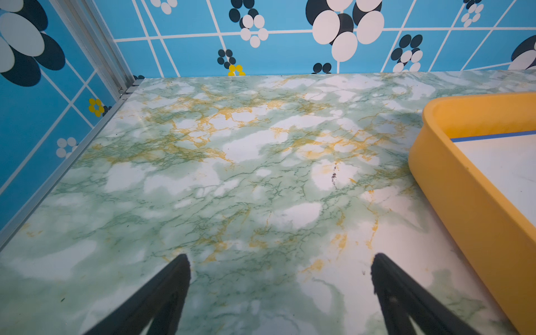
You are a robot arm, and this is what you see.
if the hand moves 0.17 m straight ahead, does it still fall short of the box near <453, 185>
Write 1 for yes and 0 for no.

0

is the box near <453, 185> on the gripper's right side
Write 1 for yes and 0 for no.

1

